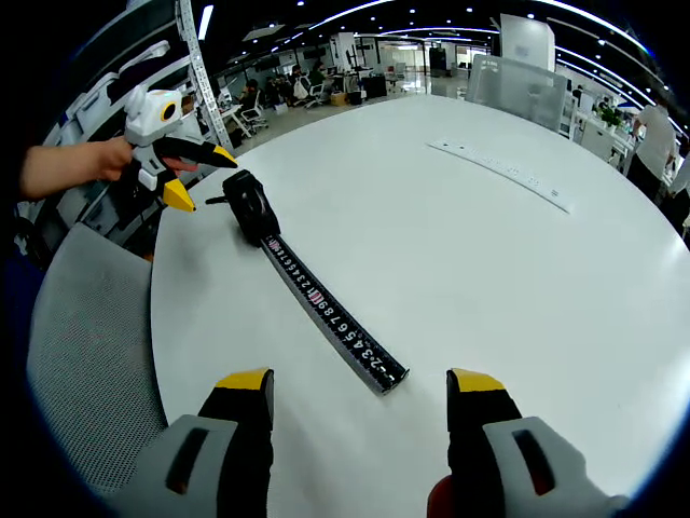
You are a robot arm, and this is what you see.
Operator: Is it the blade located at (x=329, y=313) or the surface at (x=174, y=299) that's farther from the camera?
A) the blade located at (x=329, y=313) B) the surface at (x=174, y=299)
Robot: B
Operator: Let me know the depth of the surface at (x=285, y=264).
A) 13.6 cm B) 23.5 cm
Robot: B
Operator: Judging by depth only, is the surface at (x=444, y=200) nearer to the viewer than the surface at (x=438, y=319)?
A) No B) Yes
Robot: A
